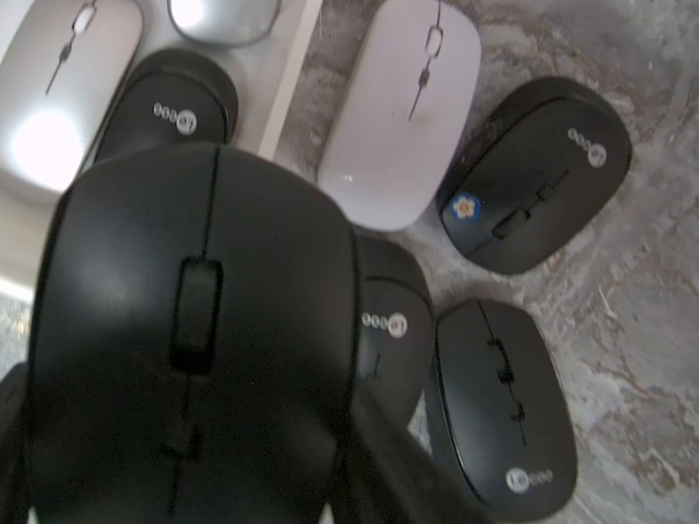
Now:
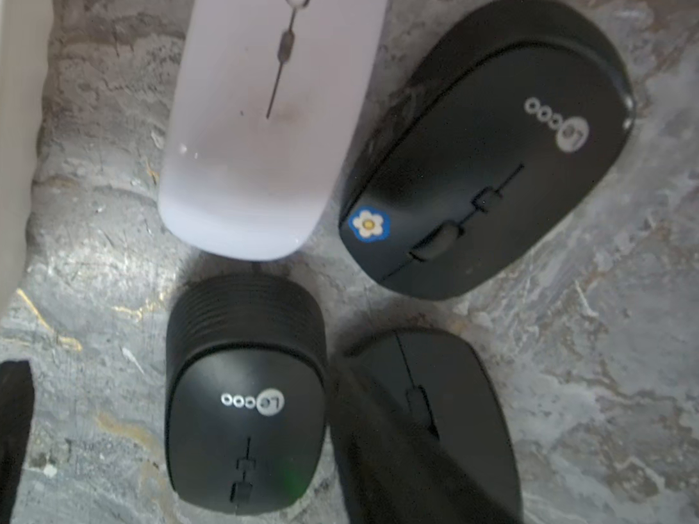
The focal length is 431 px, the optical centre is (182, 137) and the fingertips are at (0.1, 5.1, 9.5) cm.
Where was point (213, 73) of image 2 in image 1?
[376, 87]
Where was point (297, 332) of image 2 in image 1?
[415, 279]
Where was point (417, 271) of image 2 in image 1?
[496, 247]
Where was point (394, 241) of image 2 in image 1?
[481, 220]
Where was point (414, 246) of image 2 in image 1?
[495, 226]
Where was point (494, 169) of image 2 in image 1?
[550, 171]
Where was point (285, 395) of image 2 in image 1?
[408, 321]
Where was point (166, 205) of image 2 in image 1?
[328, 177]
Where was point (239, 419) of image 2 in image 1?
[374, 336]
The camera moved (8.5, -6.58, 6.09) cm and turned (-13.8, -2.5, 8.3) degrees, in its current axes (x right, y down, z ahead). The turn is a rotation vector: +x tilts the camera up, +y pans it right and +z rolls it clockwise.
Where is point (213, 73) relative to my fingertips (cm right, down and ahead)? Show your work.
Same point in image 1: (376, 87)
Lens distortion: small
With the camera's turn undone = (376, 87) rotated by (13.8, 2.5, -8.3) degrees = (395, -58)
Parallax in x = 395 − 213 = 182 px
Pixels from centre = 395 − 182 = 213 px
Depth = (focal length × move right − pixels from centre × move ahead) ÷ parallax = (431 × 8.5 − 213 × 6.09) ÷ 182 = (3663.5 − 1297.17) ÷ 182 = 2366.33 ÷ 182 = 13.0 cm
Right of the camera = (x − centre x) × depth ÷ focal length = (213 − 182) × 13.0 ÷ 431 = 0.9 cm
Down from the camera = (y − centre y) × depth ÷ focal length = (73 − 137) × 13.0 ÷ 431 = -1.9 cm
Offset = (right, down, depth) − fingertips = (0.9, -1.9, 13.0) − (0.1, 5.1, 9.5) = (0.8, -7.0, 3.5) cm
If I closed now, would that point be between the fingertips? no
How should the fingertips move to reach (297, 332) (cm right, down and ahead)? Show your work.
Same point in image 1: (415, 279)
Lens distortion: small
With the camera's turn undone = (415, 279) rotated by (13.8, 2.5, -8.3) degrees = (441, 138)
Parallax in y = 138 − 332 = -194 px
Pixels from centre = 138 − 137 = 1 px
Depth = (focal length × move down − pixels from centre × move ahead) ÷ parallax = (431 × (-6.58) − 1 × 6.09) ÷ (-194) = (-2835.98 − 6.09) ÷ (-194) = -2842.07 ÷ (-194) = 14.6 cm
Right of the camera ≈ 3.9 cm
Down from the camera ≈ 6.2 cm
Offset = (right, down, depth) − fingertips = (3.9, 6.2, 14.6) − (0.1, 5.1, 9.5) = (3.8, 1.1, 5.1) cm
If I closed now, would that point be between the fingertips? no
